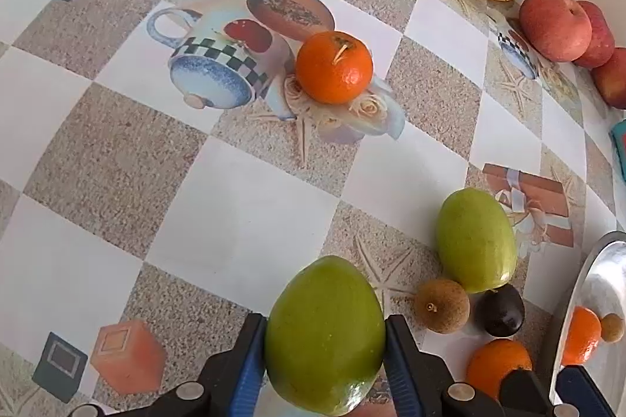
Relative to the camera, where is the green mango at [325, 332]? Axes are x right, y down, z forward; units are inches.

[0.1, 1.2, 4.0]

